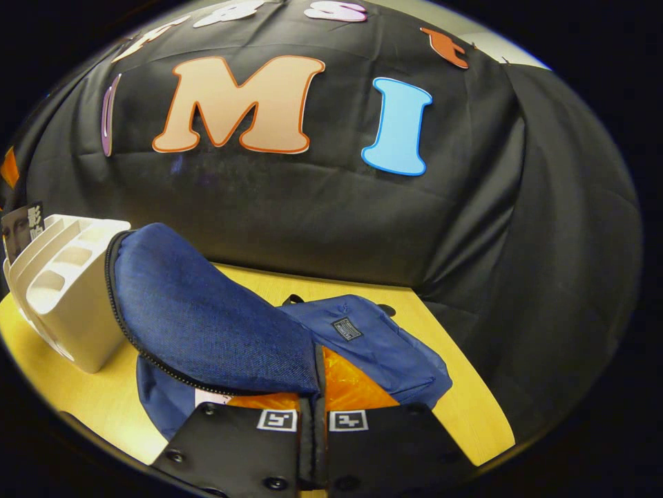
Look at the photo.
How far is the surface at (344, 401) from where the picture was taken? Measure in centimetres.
About 7.7 cm

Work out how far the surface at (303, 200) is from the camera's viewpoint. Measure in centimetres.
About 51.5 cm

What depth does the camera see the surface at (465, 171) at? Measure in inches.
About 20.9 in

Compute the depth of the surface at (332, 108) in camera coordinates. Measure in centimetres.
About 42.5 cm

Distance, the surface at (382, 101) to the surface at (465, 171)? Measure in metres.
About 0.324 m

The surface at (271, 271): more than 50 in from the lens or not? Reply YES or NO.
NO

